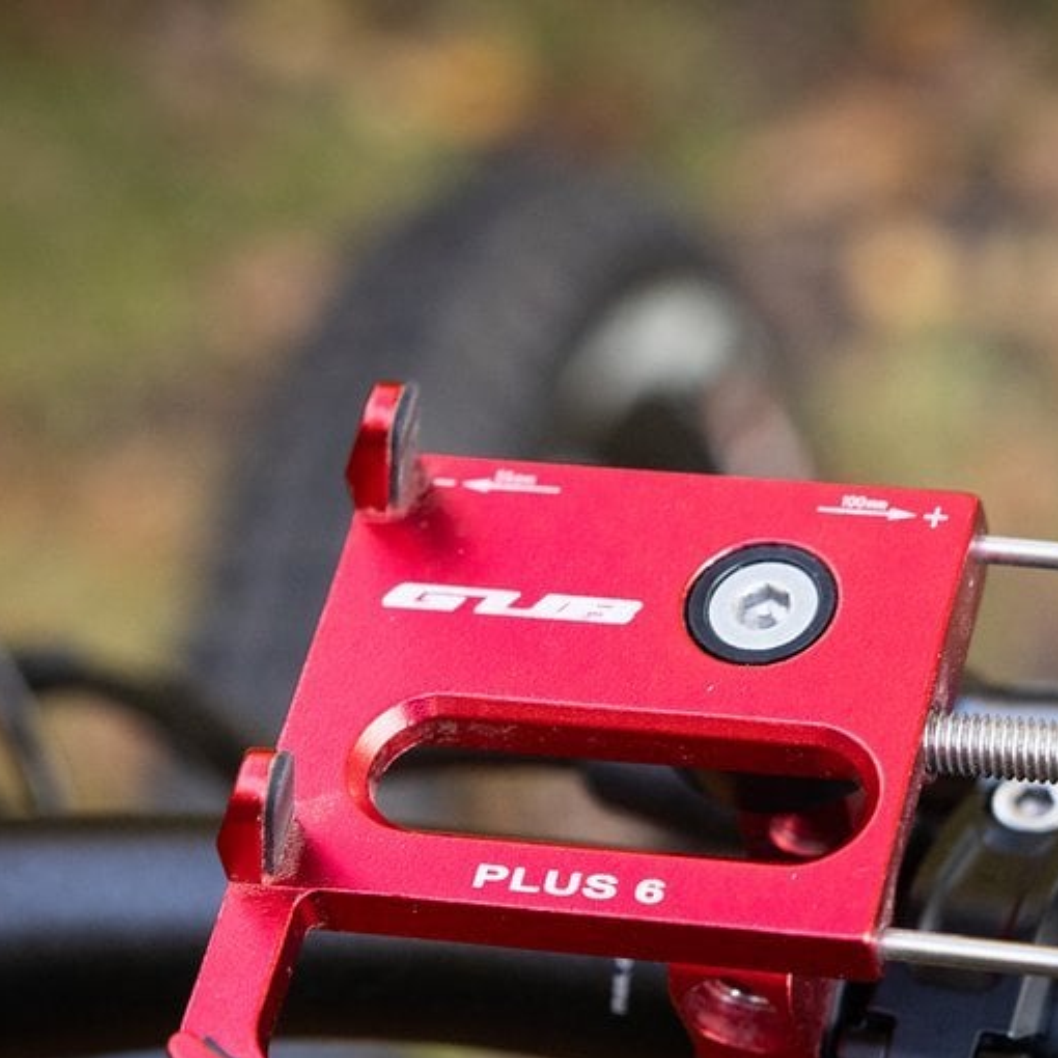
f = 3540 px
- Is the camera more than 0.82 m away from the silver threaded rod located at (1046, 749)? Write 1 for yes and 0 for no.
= 0
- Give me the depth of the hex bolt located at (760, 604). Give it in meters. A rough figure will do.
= 0.34
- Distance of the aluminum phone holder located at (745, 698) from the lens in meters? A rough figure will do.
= 0.33
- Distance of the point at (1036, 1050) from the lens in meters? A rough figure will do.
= 0.34
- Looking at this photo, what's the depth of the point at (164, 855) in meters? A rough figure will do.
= 0.37
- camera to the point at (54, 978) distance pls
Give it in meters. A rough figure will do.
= 0.37
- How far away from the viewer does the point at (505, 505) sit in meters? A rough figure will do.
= 0.36
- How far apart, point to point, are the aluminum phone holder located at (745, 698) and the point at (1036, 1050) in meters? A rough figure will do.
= 0.04
